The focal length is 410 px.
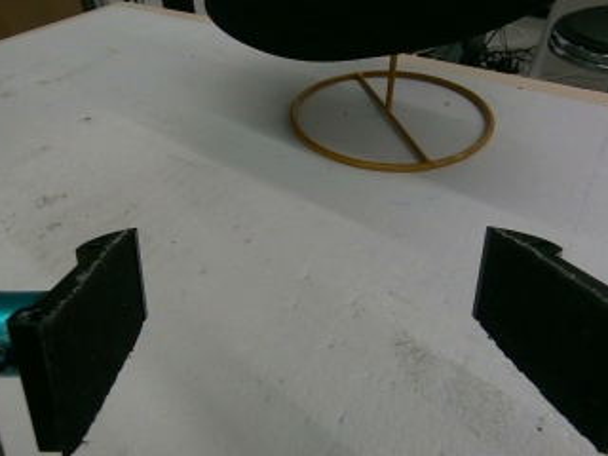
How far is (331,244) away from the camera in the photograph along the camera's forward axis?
0.240 m

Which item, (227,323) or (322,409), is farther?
(227,323)

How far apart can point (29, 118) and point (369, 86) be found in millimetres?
315

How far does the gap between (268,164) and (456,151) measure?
0.136 metres

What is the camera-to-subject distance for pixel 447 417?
169 millimetres

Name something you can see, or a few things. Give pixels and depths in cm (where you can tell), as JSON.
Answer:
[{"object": "gold ring stand", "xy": [390, 120]}, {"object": "white mat", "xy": [177, 190], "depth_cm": 27.7}]

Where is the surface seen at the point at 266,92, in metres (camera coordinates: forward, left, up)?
(0.386, 0.036, 0.128)

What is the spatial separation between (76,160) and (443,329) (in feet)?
0.929

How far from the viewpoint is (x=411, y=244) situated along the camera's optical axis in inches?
9.43

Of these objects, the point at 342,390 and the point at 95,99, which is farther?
the point at 95,99

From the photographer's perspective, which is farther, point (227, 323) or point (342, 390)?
point (227, 323)

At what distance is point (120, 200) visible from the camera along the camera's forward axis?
10.62 inches

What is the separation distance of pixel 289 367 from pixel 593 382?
0.128m

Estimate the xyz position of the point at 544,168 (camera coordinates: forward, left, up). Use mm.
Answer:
(292, -160, 40)

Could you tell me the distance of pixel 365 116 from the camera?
34.8 cm

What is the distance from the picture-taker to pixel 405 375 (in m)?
0.182

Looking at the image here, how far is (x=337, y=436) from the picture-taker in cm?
16.2

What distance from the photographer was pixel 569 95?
367 millimetres
